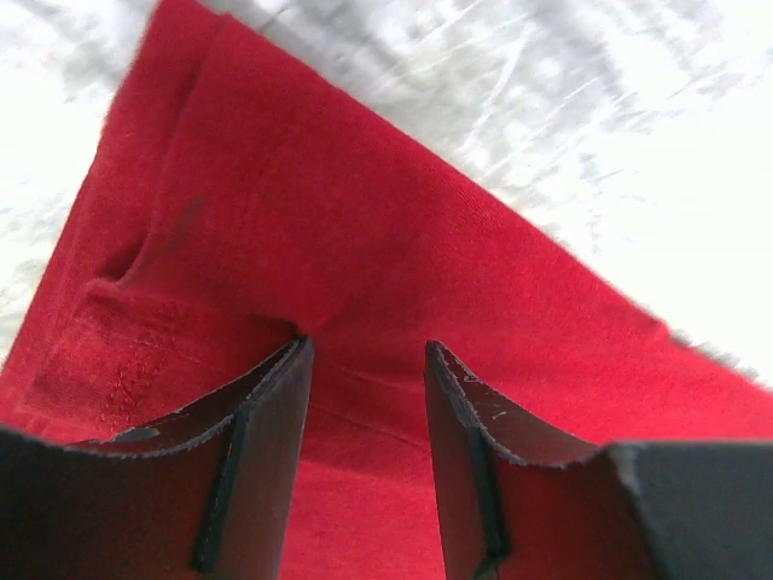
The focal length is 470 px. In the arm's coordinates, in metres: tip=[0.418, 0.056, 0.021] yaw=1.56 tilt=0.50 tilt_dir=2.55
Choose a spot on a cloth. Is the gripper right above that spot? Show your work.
Cloth: pixel (250, 214)
Where the gripper would land: (360, 335)
Gap right in the image: about -0.030 m
Gap up in the image: about 0.045 m
Image right, in the arm's axes = (cos(yaw), sin(yaw)) = (cos(1.56), sin(1.56)) = (0.011, 1.000)
Image up, in the arm's axes = (-sin(yaw), cos(yaw)) = (-1.000, 0.011)
Move = gap right * image right + gap up * image up = -0.030 * (0.011, 1.000) + 0.045 * (-1.000, 0.011) = (-0.045, -0.030) m
Goal = tip + move = (0.418, 0.056) + (-0.045, -0.030) = (0.373, 0.026) m
Length of the move = sqrt((-0.045)^2 + (-0.030)^2) = 0.054 m
Lined up (within 0.02 m)? 0.054 >= 0.02, so no
